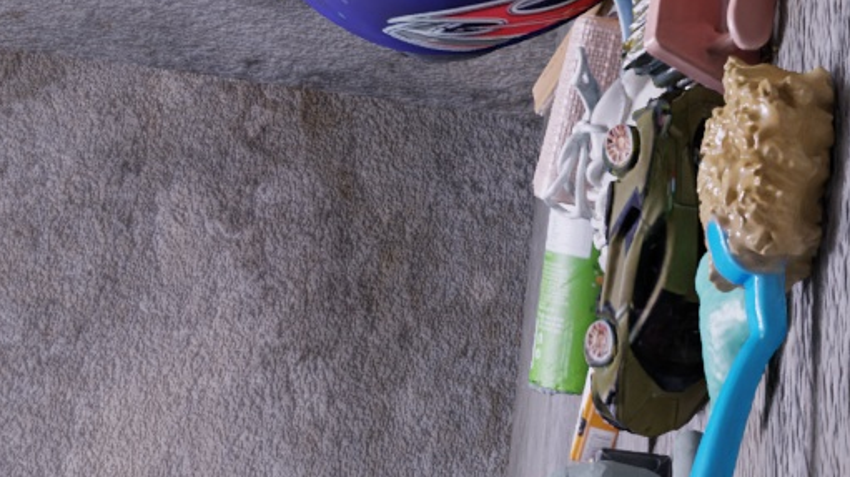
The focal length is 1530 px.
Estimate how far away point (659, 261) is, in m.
0.66
